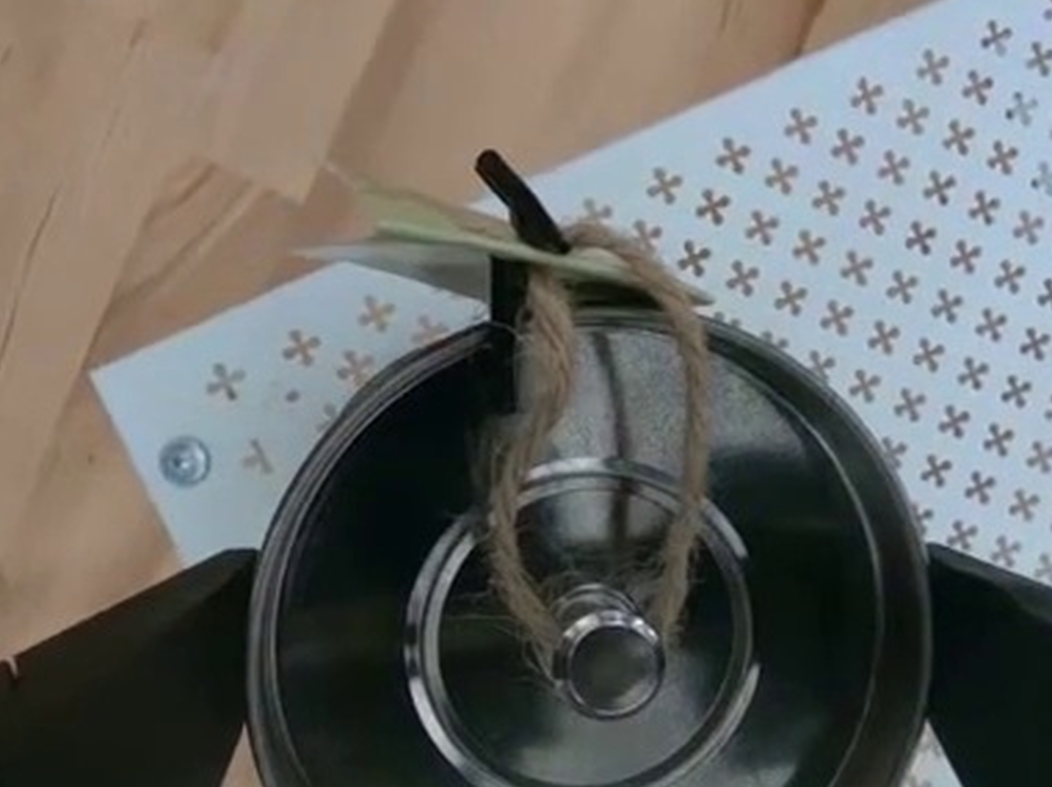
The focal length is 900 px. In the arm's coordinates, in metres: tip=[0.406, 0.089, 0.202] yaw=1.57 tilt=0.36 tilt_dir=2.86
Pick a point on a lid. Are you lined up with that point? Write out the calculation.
Lid: pixel (658, 785)
Going straight down, the gripper lands at: (585, 582)
Offset right in the picture ~ 0.005 m
Offset up in the picture ~ -0.019 m
Picture right, in the arm's axes = (cos(yaw), sin(yaw)) = (cos(1.57), sin(1.57)) = (0.001, 1.000)
Picture up, in the arm's axes = (-sin(yaw), cos(yaw)) = (-1.000, 0.001)
Move = offset right * picture right + offset up * picture up = 0.005 * (0.001, 1.000) + (-0.019) * (-1.000, 0.001) = (0.019, 0.005) m
Target = tip + move = (0.406, 0.089) + (0.019, 0.005) = (0.425, 0.094) m
Distance to move = sqrt(0.019**2 + 0.005**2) = 0.01965 m
Lined up (within 0.02 m)? 0.01965 < 0.02, so yes
